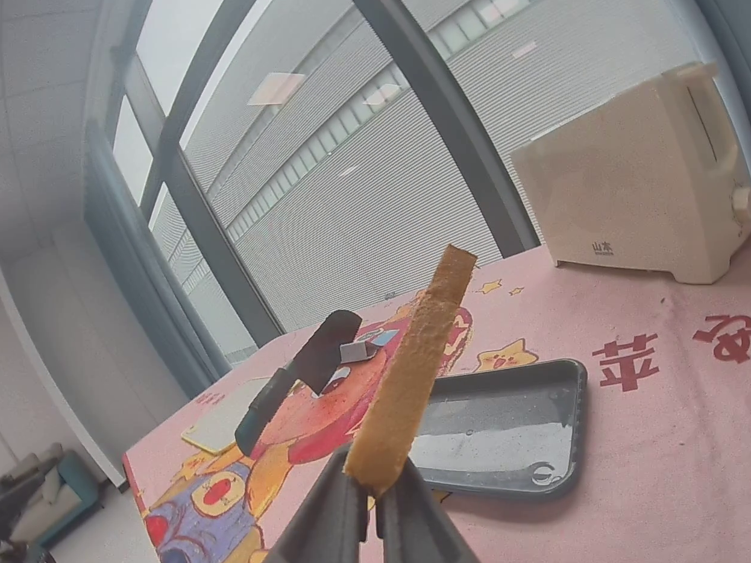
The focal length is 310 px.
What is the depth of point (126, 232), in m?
1.93
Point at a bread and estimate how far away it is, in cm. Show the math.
Location: (410, 374)
Endpoints: (392, 361), (434, 380)
Size in pixels = √((434 − 392)² + (380 − 361)²) = 46 px
Physical size ≈ 1.1 cm
Distance = focal length × physical size / size in pixels = 310 × 1.1 / 46 = 7.4 cm
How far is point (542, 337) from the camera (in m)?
0.26
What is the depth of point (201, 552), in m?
0.20
